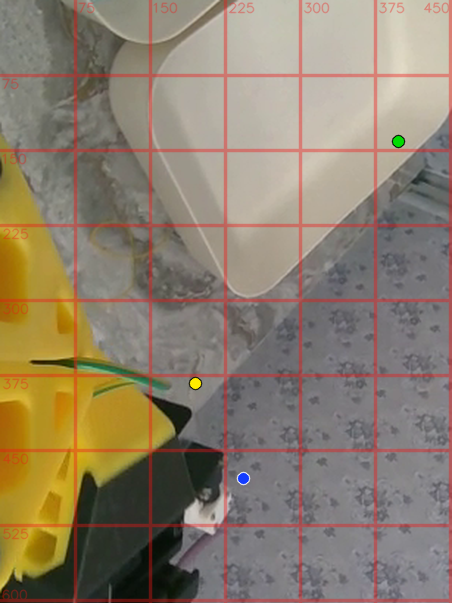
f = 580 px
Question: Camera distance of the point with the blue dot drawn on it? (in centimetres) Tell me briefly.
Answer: The camera is 73 centimeters from the point with the blue dot drawn on it.

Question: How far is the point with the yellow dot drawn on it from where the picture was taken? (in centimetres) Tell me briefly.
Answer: The depth is 70 centimeters.

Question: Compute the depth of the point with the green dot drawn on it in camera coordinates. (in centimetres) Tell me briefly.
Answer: Estimated at 65 centimeters.

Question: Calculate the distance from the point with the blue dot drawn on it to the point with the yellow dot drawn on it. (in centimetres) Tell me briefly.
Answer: Around 14 centimeters.

